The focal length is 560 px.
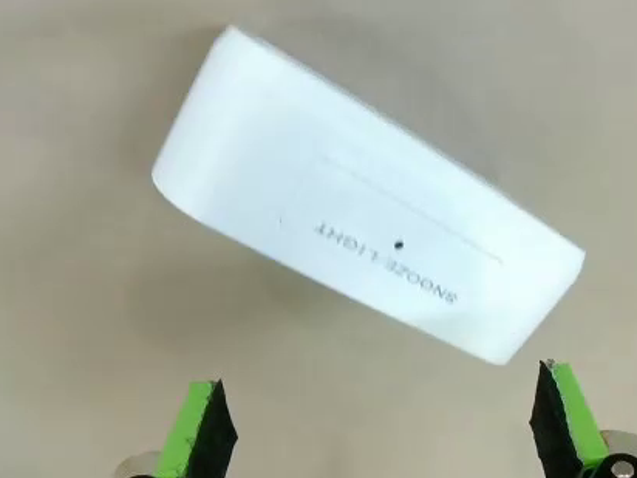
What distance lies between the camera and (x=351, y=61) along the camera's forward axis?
0.202m

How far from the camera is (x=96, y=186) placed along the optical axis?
8.00 inches

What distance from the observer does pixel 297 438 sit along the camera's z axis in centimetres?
25.7

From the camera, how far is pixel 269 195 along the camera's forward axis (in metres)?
0.141

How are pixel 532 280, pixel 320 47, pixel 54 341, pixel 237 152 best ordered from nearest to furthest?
pixel 237 152 < pixel 532 280 < pixel 320 47 < pixel 54 341

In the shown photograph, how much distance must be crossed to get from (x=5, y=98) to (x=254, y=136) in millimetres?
119

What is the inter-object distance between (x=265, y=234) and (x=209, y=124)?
0.032 m

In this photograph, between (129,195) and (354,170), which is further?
(129,195)

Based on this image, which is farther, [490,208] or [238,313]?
[238,313]

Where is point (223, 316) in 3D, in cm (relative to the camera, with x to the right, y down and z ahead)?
(-4.0, 3.2, 22.9)

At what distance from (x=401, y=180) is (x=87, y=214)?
128 millimetres

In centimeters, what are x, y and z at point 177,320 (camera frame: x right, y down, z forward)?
(-5.9, 3.4, 22.7)

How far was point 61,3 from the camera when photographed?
178mm

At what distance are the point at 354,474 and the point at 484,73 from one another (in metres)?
0.204

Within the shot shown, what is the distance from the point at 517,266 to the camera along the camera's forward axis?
15.9 centimetres

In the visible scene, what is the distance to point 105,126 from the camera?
19.6 centimetres

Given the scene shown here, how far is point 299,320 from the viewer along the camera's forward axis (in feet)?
0.772

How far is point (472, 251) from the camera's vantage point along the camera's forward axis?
15.5 centimetres

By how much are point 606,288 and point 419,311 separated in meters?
0.151

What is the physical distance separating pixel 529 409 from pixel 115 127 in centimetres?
24.3

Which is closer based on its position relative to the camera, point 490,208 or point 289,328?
point 490,208

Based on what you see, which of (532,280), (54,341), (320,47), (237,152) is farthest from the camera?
(54,341)

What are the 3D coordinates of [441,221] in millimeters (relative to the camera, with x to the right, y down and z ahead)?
(34, -5, 149)
